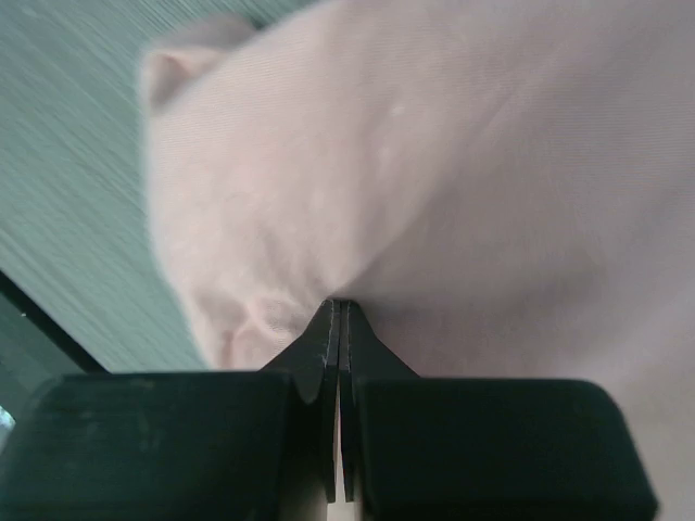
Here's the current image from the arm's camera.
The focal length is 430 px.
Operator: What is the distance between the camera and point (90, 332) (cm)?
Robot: 29.8 centimetres.
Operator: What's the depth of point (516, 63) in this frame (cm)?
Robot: 14.6 centimetres.
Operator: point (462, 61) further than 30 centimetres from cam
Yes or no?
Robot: No.
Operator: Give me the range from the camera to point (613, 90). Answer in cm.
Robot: 15.1 centimetres.
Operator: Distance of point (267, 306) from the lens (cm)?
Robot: 15.8 centimetres.
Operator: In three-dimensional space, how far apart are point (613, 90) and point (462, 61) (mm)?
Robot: 57 millimetres.
